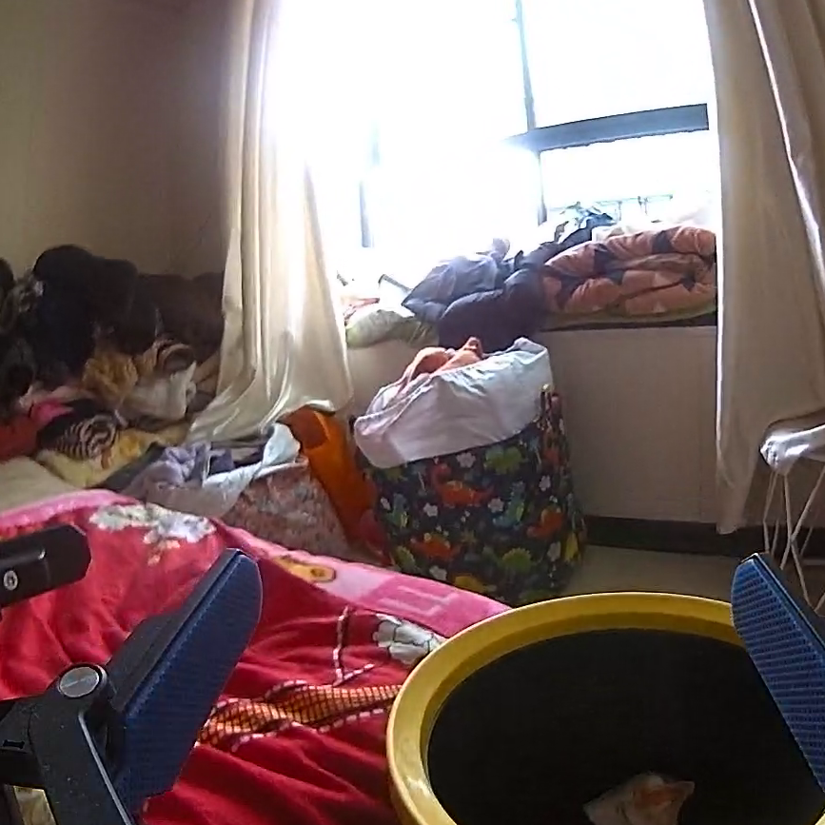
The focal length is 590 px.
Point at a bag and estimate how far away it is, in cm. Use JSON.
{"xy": [492, 520], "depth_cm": 133.3}
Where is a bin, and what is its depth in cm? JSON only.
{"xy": [556, 701], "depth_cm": 37.4}
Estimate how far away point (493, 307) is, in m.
1.65
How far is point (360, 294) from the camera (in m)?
2.13
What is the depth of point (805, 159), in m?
1.03
